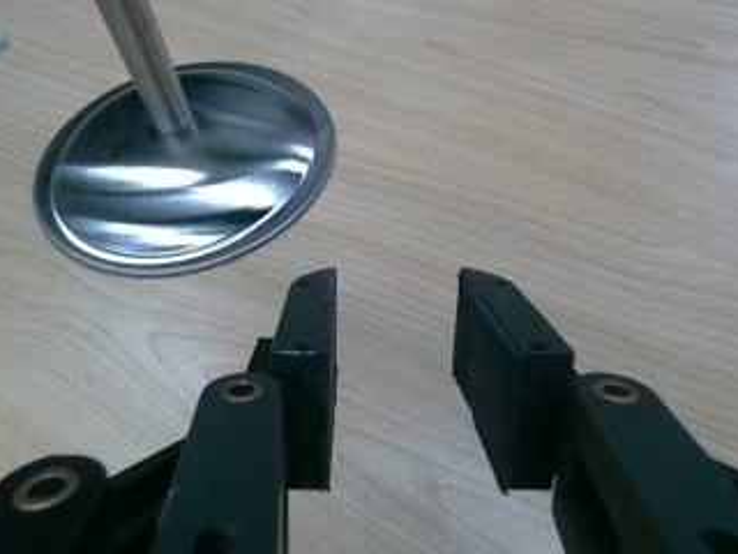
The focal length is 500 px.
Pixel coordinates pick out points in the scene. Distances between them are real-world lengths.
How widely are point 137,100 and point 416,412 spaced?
207 mm

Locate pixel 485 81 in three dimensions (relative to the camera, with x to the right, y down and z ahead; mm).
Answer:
(62, -105, 270)

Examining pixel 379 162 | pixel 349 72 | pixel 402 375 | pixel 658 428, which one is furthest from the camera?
pixel 349 72

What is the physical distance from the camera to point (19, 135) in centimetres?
26.0

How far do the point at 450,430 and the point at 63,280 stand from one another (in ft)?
0.551

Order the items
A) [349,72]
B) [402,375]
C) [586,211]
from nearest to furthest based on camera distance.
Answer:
[402,375], [586,211], [349,72]

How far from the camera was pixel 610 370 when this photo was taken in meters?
0.178

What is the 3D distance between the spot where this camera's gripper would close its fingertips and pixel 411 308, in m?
0.083

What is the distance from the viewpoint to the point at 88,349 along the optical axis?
18.8cm

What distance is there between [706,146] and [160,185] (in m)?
0.254

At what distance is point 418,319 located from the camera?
7.53 inches

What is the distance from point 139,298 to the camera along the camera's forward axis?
0.200 meters

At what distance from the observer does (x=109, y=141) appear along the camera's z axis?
0.781 feet

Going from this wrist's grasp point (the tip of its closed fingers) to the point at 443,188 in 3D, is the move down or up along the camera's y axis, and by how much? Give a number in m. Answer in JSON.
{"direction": "up", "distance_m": 0.047}

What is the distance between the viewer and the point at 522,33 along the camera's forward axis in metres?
0.295

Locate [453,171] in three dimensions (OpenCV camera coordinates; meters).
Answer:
(0.039, -0.049, 0.234)

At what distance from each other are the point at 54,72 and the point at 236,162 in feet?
0.514

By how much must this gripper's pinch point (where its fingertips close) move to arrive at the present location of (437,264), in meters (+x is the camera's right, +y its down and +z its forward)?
(0.022, -0.012, 0.092)

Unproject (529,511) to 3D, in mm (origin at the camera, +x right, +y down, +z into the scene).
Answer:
(49, 71, 153)

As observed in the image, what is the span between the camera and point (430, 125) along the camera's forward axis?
25.2cm

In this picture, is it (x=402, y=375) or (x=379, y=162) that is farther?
(x=379, y=162)

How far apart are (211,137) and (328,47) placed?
0.342ft

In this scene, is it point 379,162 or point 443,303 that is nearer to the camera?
point 443,303

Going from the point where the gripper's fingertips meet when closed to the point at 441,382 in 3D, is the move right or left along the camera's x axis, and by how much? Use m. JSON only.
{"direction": "right", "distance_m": 0.020}

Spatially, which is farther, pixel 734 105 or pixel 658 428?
pixel 734 105

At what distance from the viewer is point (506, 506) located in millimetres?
154
